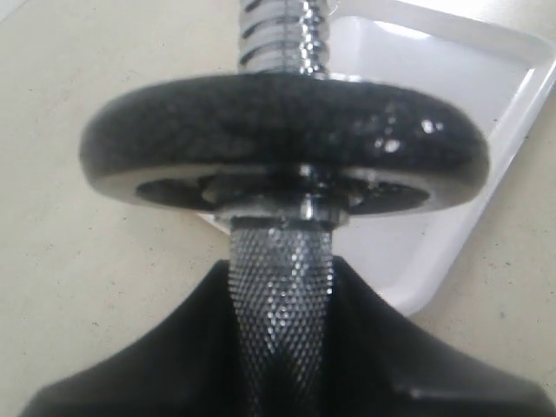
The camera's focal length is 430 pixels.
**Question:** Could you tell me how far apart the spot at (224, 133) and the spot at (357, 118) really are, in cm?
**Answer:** I'd say 1.9 cm.

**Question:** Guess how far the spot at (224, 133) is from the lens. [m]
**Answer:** It's roughly 0.060 m from the lens.

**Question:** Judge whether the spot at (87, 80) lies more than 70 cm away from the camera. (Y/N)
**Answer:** N

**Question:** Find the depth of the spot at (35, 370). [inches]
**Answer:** The camera is 8.3 in from the spot at (35, 370).

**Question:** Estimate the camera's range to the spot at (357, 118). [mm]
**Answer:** About 60 mm.

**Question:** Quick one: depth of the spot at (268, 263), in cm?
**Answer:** Its depth is about 8.7 cm.

